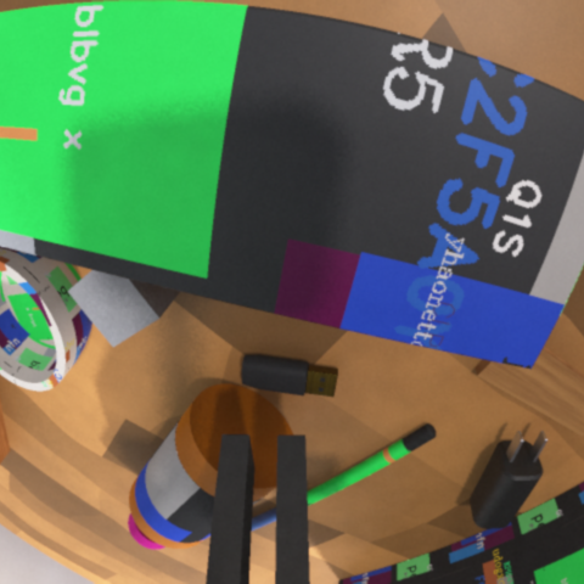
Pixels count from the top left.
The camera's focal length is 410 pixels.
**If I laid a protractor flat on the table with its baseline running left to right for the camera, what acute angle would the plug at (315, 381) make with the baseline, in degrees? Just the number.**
4

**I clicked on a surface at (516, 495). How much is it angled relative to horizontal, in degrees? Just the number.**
1

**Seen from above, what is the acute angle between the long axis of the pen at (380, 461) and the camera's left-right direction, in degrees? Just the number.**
48

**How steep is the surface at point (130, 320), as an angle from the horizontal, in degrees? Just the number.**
0

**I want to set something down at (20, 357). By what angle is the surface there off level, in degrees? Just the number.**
86

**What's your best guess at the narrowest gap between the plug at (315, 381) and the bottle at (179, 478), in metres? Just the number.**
0.006

